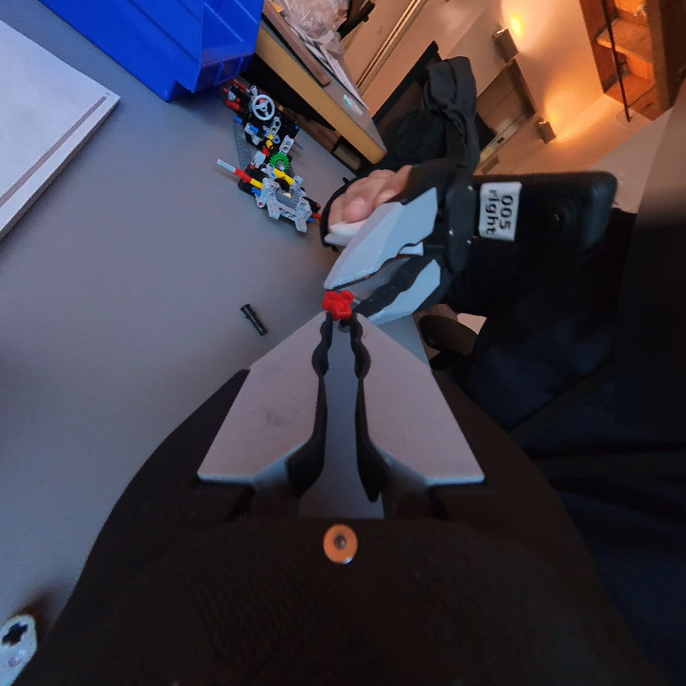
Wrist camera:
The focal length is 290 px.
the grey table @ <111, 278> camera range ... 16 cm
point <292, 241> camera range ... 30 cm
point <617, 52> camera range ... 395 cm
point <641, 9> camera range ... 353 cm
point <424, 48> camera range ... 463 cm
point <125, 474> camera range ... 12 cm
